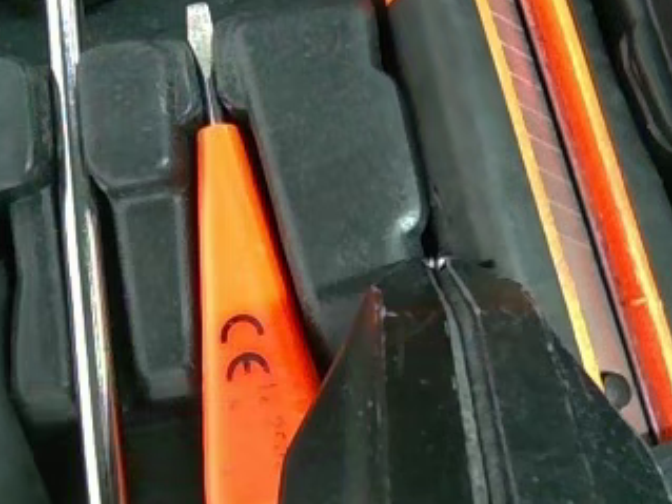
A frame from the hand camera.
Tell me the distance from the viewpoint to the utility knife at 510,53. Give it in inches. A rough figure will do. Answer: 4 in
Check whether the distance from the camera to the slim orange screwdriver at 239,372 exceeds 6 in. Answer: No
depth from camera for the surface at 287,117
Give it in inches. A rough figure will do. Answer: 4 in
Ranking the surface at 336,452 and the surface at 333,211 by distance from the camera, which comes out farther? Answer: The surface at 333,211
Can you tell how far the surface at 626,102 is from the camera, in inches? A rough figure will do. Answer: 4 in
I want to know how far the surface at 367,100 is from the camera. Give it in inches. A rough figure will do. Answer: 4 in
From the camera, how far is the surface at 239,70, in inches? A rough figure will do. Answer: 4 in
